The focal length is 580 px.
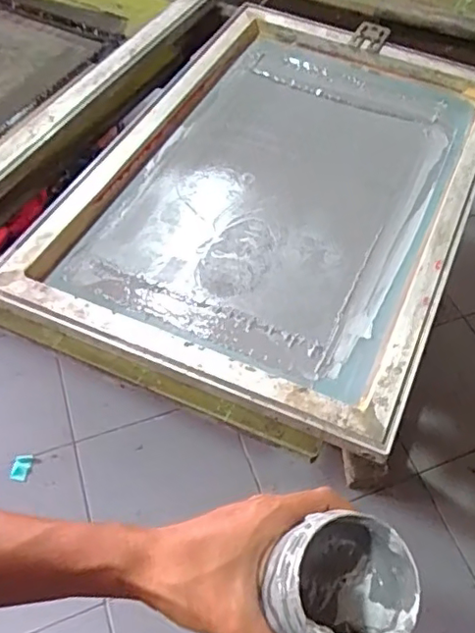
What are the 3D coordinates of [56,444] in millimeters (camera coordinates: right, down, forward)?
(-456, 325, 1590)

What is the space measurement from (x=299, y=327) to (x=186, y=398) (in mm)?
146

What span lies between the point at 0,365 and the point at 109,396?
0.32 metres

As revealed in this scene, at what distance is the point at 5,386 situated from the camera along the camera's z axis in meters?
1.68

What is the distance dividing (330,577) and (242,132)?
0.64 m

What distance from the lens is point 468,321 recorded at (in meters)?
1.79

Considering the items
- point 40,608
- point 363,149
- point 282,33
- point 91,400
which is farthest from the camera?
point 91,400

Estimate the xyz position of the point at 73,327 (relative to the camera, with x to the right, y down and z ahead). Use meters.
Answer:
(-0.170, 0.010, 0.646)

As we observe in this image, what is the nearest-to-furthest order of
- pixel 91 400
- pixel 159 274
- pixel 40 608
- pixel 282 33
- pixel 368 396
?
1. pixel 368 396
2. pixel 159 274
3. pixel 282 33
4. pixel 40 608
5. pixel 91 400

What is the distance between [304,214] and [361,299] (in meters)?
0.15

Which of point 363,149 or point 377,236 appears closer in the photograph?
point 377,236

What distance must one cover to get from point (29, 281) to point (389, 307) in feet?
1.31

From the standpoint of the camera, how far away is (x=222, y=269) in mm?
707

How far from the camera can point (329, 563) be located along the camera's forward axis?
1.234 feet

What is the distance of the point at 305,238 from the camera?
0.73 m

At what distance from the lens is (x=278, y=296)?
68.0 cm

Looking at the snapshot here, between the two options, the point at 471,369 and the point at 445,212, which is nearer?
the point at 445,212

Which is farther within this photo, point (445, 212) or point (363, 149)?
point (363, 149)

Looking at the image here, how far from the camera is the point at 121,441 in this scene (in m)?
1.60

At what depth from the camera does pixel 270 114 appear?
869 mm

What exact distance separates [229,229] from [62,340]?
23.5 cm

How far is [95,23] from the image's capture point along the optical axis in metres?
0.97

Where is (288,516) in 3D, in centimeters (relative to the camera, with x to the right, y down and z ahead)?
(3.3, 12.5, 37.1)
